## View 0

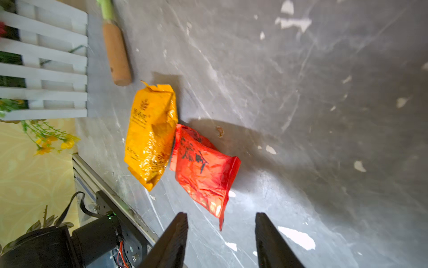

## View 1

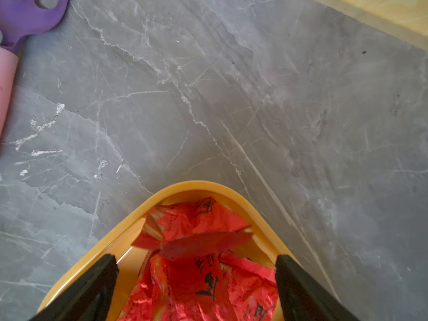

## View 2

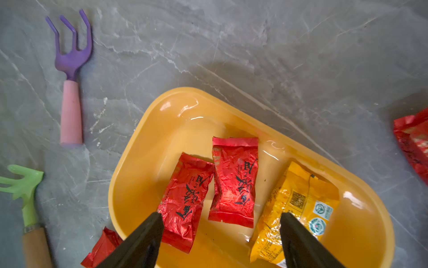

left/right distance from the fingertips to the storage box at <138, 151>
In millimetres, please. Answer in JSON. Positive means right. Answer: {"right_mm": -93}
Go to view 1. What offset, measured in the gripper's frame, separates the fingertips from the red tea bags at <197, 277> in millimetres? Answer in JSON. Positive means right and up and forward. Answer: {"right_mm": 2, "up_mm": -32, "forward_mm": 13}
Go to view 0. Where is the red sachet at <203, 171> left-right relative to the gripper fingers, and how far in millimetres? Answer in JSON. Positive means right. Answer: {"right_mm": -13}
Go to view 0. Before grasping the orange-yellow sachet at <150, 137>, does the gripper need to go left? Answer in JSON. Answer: {"result": true}
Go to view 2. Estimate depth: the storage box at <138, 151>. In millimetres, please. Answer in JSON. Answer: {"result_mm": 173}
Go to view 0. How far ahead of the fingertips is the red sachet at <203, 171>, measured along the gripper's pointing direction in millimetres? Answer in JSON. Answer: {"result_mm": 36}
